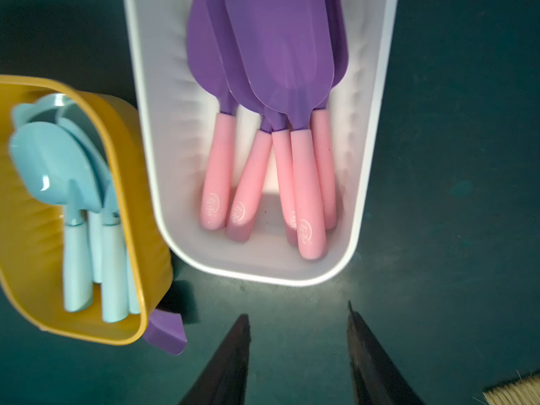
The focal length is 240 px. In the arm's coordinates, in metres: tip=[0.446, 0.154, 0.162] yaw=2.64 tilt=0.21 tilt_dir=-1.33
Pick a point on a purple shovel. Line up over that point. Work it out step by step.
Purple shovel: at (281, 29)
Where the gripper would land: (314, 220)
Gap right in the image ~ -0.027 m
Gap up in the image ~ 0.131 m
Image right, in the arm's axes = (cos(yaw), sin(yaw)) = (cos(2.64), sin(2.64)) = (-0.877, 0.481)
Image up, in the arm's axes = (-sin(yaw), cos(yaw)) = (-0.481, -0.877)
Move = gap right * image right + gap up * image up = -0.027 * (-0.877, 0.481) + 0.131 * (-0.481, -0.877) = (-0.039, -0.128) m
Target = tip + move = (0.446, 0.154) + (-0.039, -0.128) = (0.407, 0.026) m
Length of the move = sqrt((-0.039)**2 + (-0.128)**2) = 0.134 m
Lined up to begin with (within 0.02 m)? 0.134 >= 0.02, so no
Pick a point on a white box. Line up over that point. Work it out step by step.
White box: at (178, 109)
Where the gripper would land: (314, 220)
Gap right in the image ~ -0.115 m
Gap up in the image ~ 0.082 m
Image right, in the arm's axes = (cos(yaw), sin(yaw)) = (cos(2.64), sin(2.64)) = (-0.877, 0.481)
Image up, in the arm's axes = (-sin(yaw), cos(yaw)) = (-0.481, -0.877)
Move = gap right * image right + gap up * image up = -0.115 * (-0.877, 0.481) + 0.082 * (-0.481, -0.877) = (0.061, -0.127) m
Target = tip + move = (0.446, 0.154) + (0.061, -0.127) = (0.507, 0.027) m
Length of the move = sqrt(0.061**2 + (-0.127)**2) = 0.141 m
Lined up to begin with (within 0.02 m)? 0.141 >= 0.02, so no
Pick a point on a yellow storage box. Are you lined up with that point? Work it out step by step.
Yellow storage box: at (20, 225)
Where the gripper would land: (314, 220)
Gap right in the image ~ -0.313 m
Gap up in the image ~ -0.027 m
Image right, in the arm's axes = (cos(yaw), sin(yaw)) = (cos(2.64), sin(2.64)) = (-0.877, 0.481)
Image up, in the arm's axes = (-sin(yaw), cos(yaw)) = (-0.481, -0.877)
Move = gap right * image right + gap up * image up = -0.313 * (-0.877, 0.481) + (-0.027) * (-0.481, -0.877) = (0.287, -0.127) m
Target = tip + move = (0.446, 0.154) + (0.287, -0.127) = (0.733, 0.027) m
Length of the move = sqrt(0.287**2 + (-0.127)**2) = 0.314 m
Lined up (within 0.02 m)? 0.314 >= 0.02, so no
